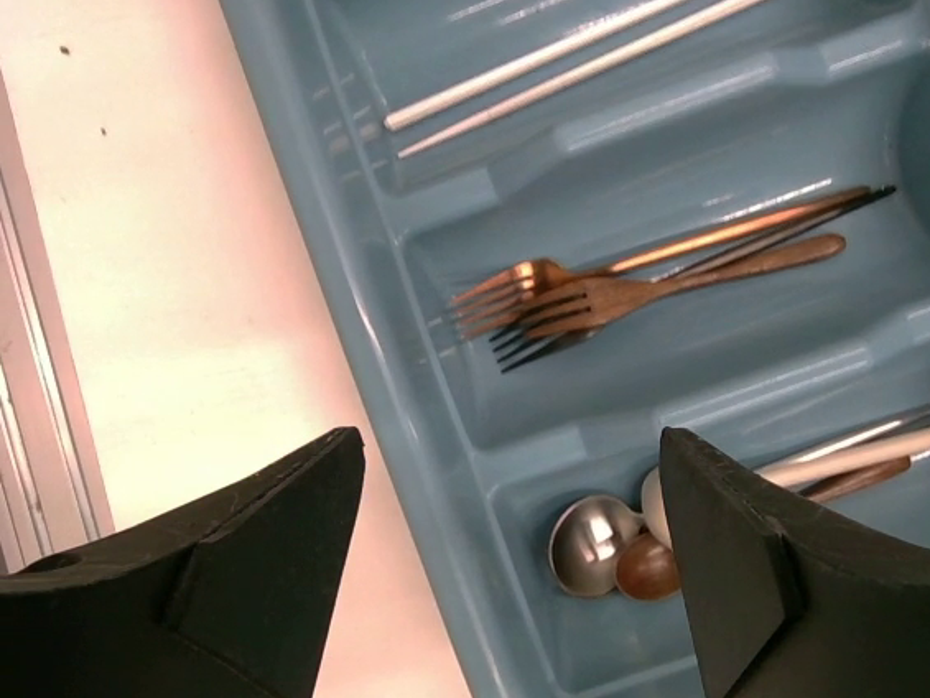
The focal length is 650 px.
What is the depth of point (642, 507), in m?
0.32
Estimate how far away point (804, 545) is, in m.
0.08
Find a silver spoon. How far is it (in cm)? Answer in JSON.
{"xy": [598, 525], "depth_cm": 31.6}
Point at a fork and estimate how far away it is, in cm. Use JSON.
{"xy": [488, 305], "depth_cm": 32.2}
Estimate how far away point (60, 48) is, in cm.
34.0
